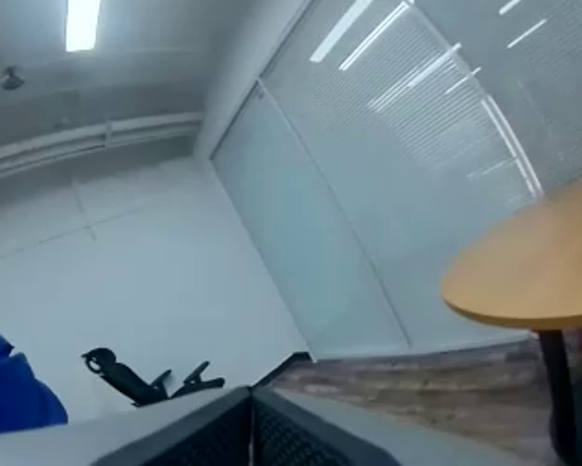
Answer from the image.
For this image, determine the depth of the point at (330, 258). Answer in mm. Approx. 2157 mm.
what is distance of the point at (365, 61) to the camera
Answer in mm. Approx. 1476 mm.
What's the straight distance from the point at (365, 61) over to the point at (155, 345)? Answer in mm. Approx. 2571 mm.
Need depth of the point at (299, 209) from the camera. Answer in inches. Approx. 87.4 in.
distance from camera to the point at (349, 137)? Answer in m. Approx. 1.728 m.
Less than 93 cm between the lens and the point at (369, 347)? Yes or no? No.
